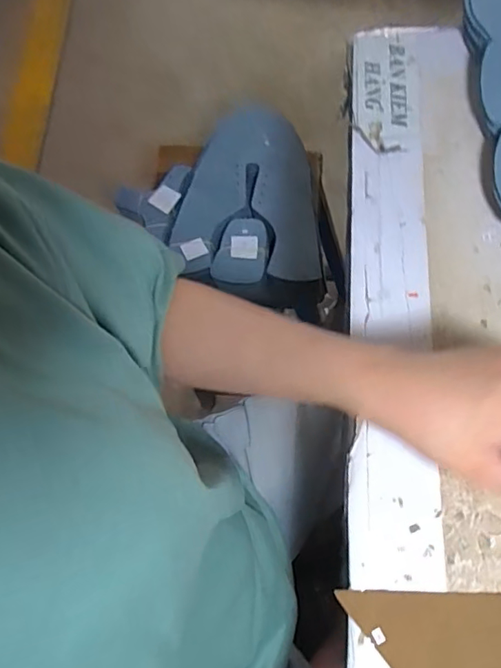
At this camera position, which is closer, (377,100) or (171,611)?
(171,611)

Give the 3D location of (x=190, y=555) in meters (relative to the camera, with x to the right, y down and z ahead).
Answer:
(-0.025, 0.109, 0.250)

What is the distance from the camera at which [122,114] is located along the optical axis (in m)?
1.683

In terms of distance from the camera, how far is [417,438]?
24.3 cm

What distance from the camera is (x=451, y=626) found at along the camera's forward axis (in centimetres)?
27.2

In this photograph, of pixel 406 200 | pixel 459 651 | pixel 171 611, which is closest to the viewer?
pixel 171 611

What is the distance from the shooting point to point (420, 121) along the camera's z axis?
16.67 inches

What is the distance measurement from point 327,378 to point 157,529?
114 millimetres

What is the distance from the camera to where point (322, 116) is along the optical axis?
5.418 feet

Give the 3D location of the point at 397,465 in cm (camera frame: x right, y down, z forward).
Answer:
(9.8, 8.7, 31.6)

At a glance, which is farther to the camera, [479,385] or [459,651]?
[459,651]

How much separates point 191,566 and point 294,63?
168.4 cm

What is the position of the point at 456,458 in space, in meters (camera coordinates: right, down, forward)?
(0.104, 0.063, 0.235)

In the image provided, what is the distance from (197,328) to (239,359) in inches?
1.74

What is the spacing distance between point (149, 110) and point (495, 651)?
1659 mm

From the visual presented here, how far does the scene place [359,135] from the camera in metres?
0.424

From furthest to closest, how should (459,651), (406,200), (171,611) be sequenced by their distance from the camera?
(406,200) → (459,651) → (171,611)

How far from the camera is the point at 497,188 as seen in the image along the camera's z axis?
35.6cm

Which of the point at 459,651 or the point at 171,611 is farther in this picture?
the point at 459,651

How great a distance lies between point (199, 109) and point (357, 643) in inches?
62.43

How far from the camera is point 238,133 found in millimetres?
849

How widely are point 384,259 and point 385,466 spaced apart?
0.499ft

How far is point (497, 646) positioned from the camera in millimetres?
262
